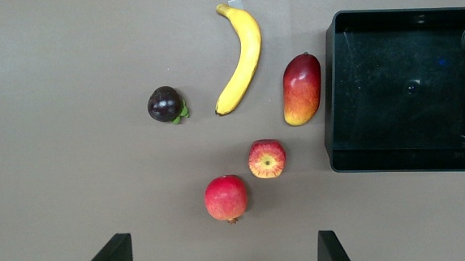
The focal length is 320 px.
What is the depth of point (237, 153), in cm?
58.9
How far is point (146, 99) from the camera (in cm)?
58.1
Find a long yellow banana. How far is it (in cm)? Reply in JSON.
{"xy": [245, 25], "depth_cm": 52.3}
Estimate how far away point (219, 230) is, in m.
0.61
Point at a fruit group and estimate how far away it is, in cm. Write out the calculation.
Position in the image: (303, 78)
Opposite edges: (302, 54), (302, 124)
Span in the image = 124 − 54 = 70 px
True span ≈ 11.6 cm
Distance = focal length × true span / span in the image = 320 × 11.6 / 70 = 53.0 cm
